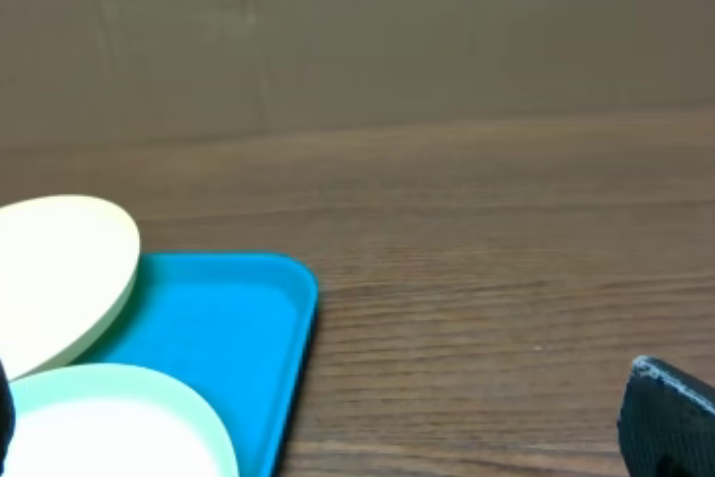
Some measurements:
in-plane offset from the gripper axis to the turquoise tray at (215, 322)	Left by 61 millimetres, down by 184 millimetres.
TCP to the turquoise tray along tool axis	241 millimetres.
